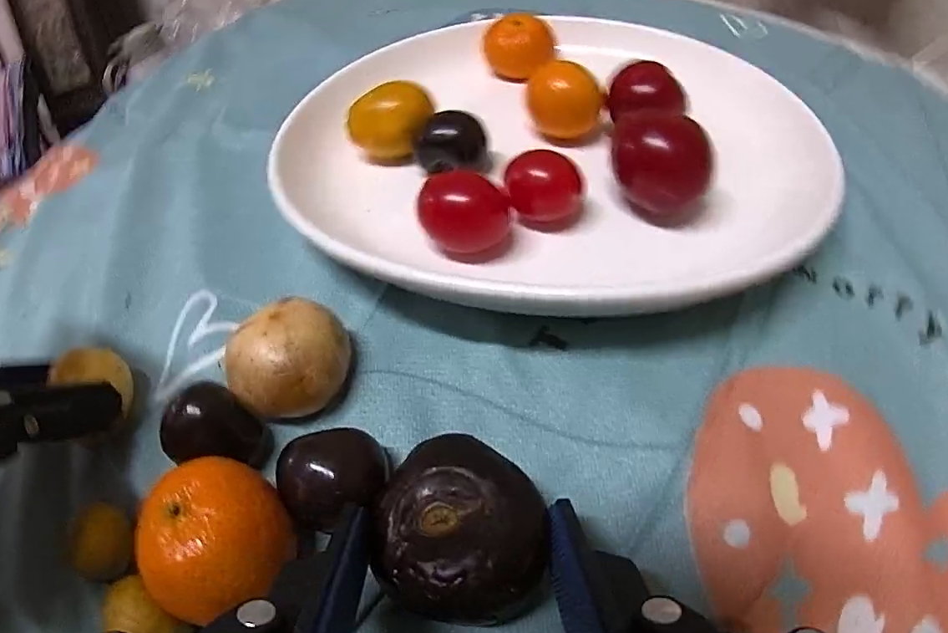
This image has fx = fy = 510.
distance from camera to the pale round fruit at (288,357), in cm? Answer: Roughly 14.4cm from the viewpoint.
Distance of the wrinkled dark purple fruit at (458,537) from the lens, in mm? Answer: Roughly 110mm.
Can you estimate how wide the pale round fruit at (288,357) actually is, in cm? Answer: 4.0cm or so.
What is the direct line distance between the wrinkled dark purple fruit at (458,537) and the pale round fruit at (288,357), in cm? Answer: Around 7.3cm, point to point.
